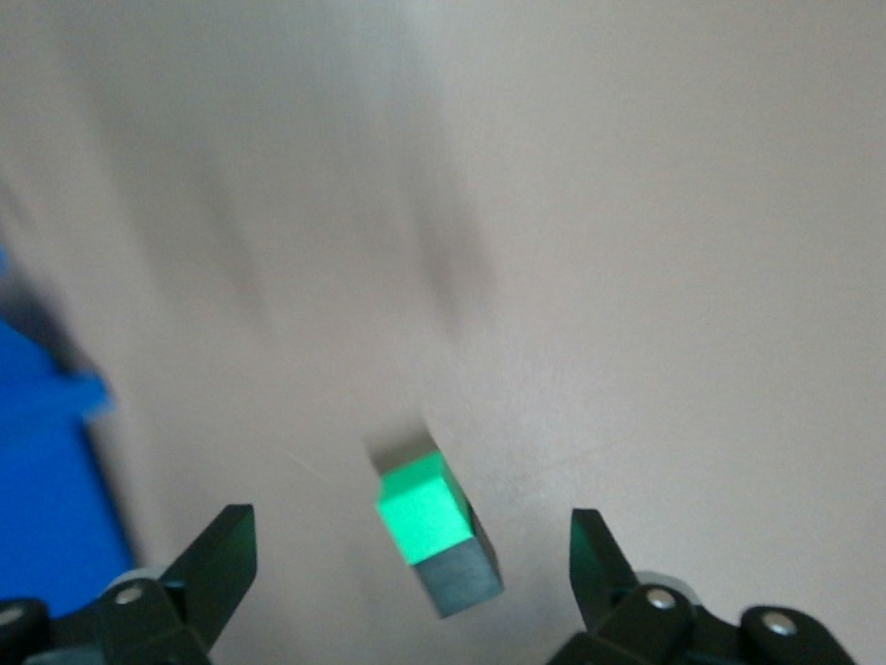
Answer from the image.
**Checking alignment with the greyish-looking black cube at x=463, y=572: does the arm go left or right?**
It's right for the greyish-looking black cube at x=463, y=572.

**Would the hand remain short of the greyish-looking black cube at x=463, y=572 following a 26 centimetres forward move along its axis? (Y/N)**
N

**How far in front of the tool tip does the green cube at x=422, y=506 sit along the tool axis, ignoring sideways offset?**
Around 91 millimetres forward.

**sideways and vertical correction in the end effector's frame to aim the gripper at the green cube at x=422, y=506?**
Move the gripper 1 millimetre left and 26 millimetres down.

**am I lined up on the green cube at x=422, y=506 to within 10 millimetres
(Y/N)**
N

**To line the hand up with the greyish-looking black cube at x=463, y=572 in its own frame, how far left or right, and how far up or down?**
Go 18 millimetres right and 70 millimetres down.

